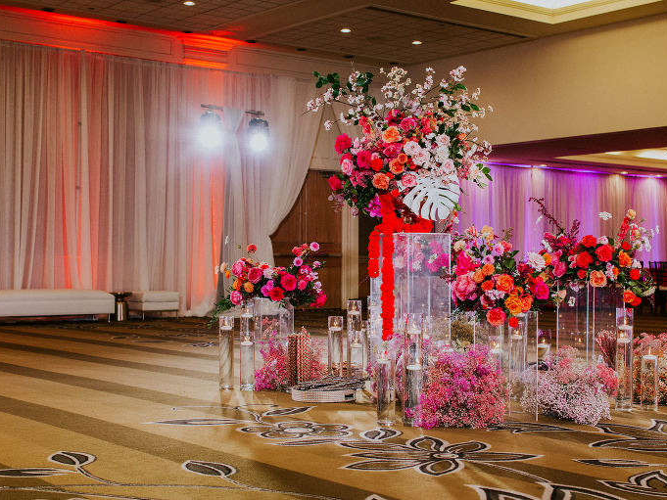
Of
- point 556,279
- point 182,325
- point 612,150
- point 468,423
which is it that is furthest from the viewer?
point 612,150

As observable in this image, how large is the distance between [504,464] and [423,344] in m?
1.08

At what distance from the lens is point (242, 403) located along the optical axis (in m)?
5.47

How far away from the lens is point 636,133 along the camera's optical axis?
1342 centimetres

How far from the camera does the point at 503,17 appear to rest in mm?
12415

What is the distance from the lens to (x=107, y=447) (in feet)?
13.7

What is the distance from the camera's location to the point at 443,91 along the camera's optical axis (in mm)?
5552

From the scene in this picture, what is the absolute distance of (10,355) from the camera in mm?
8168

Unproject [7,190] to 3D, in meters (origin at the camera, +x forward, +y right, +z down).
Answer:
(12.41, -4.35, -0.80)

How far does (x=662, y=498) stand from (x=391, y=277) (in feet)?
7.89

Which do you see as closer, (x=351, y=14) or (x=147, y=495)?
(x=147, y=495)

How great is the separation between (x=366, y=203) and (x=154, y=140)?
8.63 metres

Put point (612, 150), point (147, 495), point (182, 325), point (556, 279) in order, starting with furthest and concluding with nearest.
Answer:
1. point (612, 150)
2. point (182, 325)
3. point (556, 279)
4. point (147, 495)

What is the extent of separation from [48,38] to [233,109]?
3.08 metres

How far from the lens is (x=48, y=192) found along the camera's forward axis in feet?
41.8

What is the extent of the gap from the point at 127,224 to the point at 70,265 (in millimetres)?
1100

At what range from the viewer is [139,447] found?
4.20 m

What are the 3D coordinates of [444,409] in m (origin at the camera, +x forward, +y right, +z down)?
(4.74, 0.57, 0.82)

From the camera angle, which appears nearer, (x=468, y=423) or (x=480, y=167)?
(x=468, y=423)

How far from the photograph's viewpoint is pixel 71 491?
11.2 ft

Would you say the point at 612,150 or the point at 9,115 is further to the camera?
the point at 612,150

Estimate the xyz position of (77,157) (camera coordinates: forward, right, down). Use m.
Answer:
(13.03, -3.59, -1.31)

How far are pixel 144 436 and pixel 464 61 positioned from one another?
1178 centimetres
